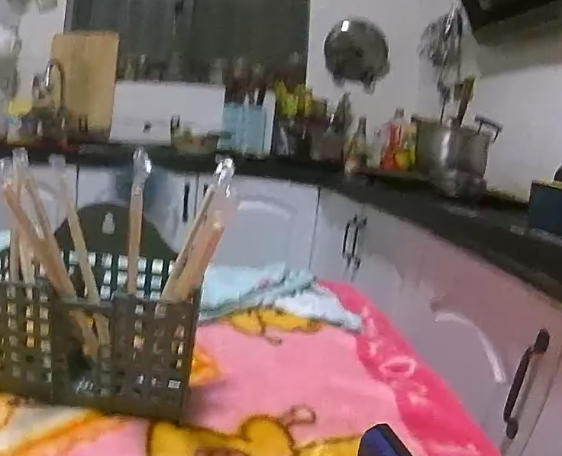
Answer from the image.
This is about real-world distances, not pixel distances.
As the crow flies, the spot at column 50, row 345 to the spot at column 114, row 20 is 2.17m.
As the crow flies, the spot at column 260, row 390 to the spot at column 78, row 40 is 1.99m.
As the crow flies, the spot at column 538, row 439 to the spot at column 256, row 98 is 1.87m.
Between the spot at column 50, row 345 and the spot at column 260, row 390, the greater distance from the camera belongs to the spot at column 260, row 390.
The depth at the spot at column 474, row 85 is 1.63m.
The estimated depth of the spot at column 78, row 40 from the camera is 1.88m.
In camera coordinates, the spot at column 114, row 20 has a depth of 2.07m.
